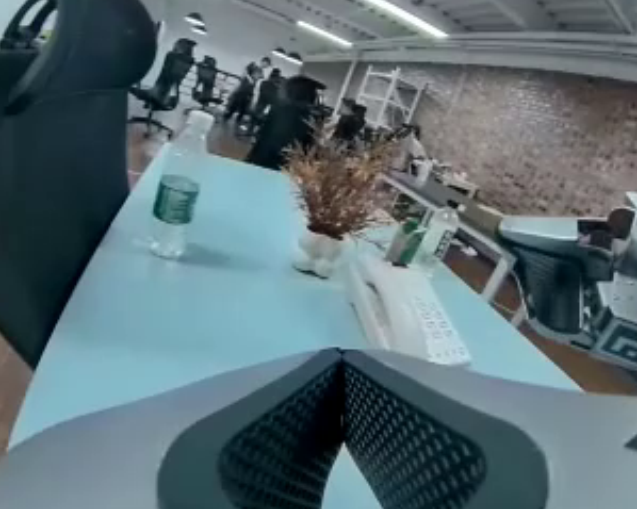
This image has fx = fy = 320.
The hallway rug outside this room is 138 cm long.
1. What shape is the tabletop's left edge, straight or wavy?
The left edge of the tabletop is mostly straight.
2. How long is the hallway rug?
138 cm
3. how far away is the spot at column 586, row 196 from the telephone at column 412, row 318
137.0 inches
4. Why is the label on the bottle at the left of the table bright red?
The label on that bottle is actually green, not red.
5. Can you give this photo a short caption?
A robot gripper reaches over a pale blue table in a busy office with a brick wall.
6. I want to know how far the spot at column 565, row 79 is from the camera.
108.1 inches
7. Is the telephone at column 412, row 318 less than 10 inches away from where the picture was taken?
No
